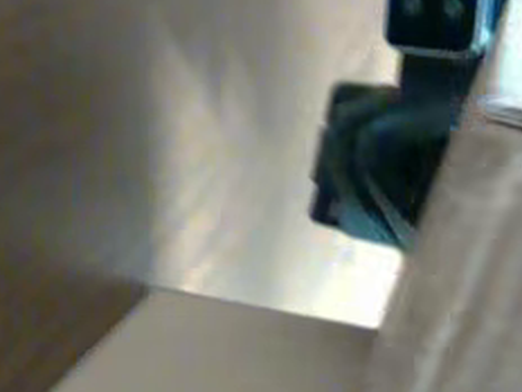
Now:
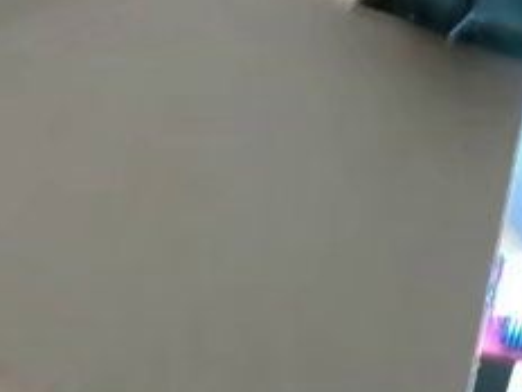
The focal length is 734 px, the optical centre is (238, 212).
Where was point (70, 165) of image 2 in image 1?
out of view
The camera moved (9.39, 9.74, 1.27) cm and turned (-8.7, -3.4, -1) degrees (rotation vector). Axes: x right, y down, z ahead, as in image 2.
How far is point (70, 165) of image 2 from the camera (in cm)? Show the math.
In image 1: out of view, so can't triangulate
Estimated depth ≈ 16.4 cm
